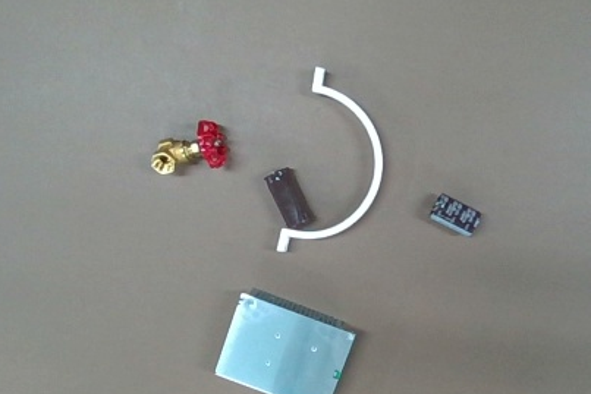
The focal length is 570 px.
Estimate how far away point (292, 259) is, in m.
0.639
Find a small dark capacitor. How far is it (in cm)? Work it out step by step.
Pixel: (289, 198)
Endpoints: (276, 170), (303, 225)
Apparent span = sqrt((303 - 276)^2 + (225 - 170)^2) = 61 px
Actual span: about 6.6 cm
Distance from the camera = focal length * actual span / apparent span = 570 * 6.6 / 61 = 61.7 cm
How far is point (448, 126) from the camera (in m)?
0.609
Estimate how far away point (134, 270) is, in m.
0.651
